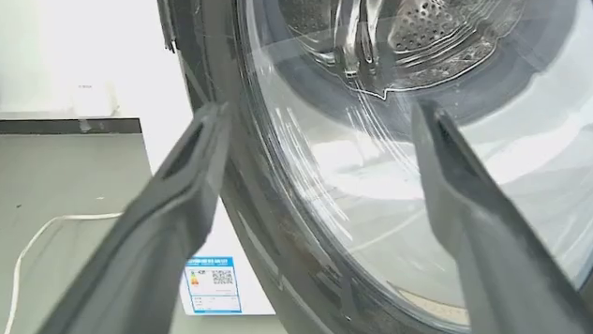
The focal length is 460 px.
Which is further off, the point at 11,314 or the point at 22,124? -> The point at 22,124.
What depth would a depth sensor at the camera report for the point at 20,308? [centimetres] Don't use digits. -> Seventy-nine centimetres.
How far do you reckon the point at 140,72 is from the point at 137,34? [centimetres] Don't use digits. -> Four centimetres.
